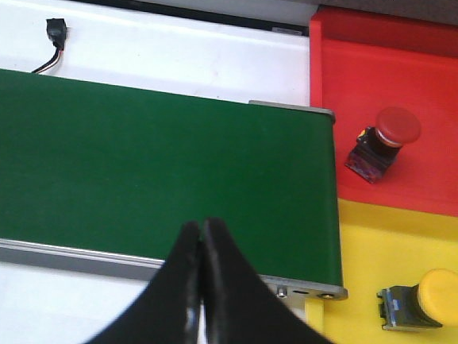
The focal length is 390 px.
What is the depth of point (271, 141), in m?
0.33
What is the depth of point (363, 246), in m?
0.35
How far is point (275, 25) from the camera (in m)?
0.50
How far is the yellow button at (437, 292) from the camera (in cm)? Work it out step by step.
Physical size ≈ 3.4 cm
Opposite edges: (437, 269), (437, 321)
Apparent size = 321 − 269 = 52 px
Distance = focal length × physical size / apparent size = 390 × 3.4 / 52 = 25.5 cm
